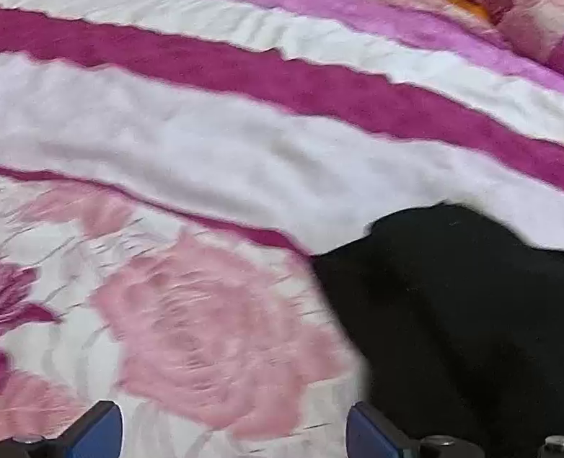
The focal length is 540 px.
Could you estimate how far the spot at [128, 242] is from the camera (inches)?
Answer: 11.3 inches.
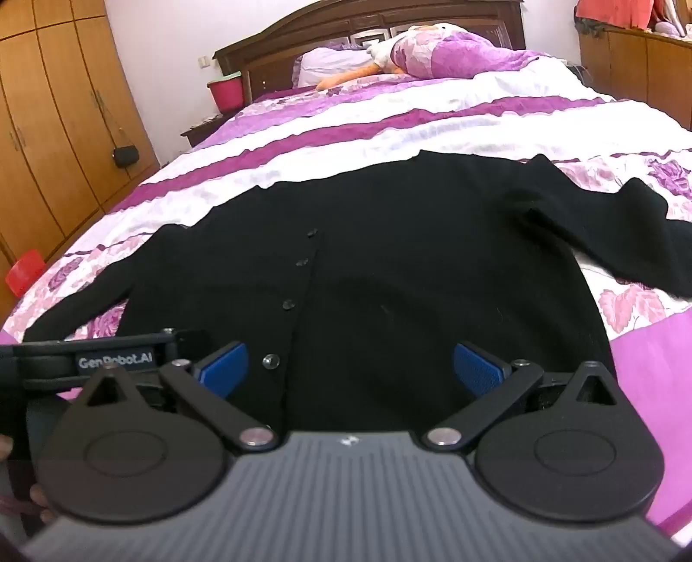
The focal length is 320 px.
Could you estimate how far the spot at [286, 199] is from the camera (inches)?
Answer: 16.4 inches.
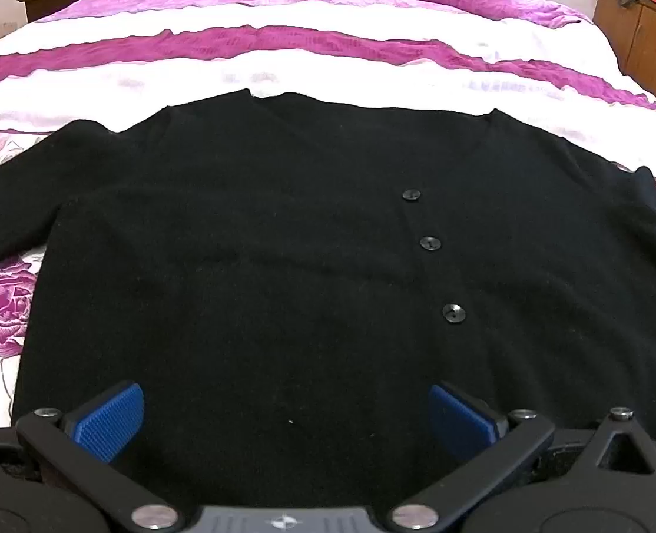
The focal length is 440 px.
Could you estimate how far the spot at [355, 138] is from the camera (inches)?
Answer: 13.8 inches.
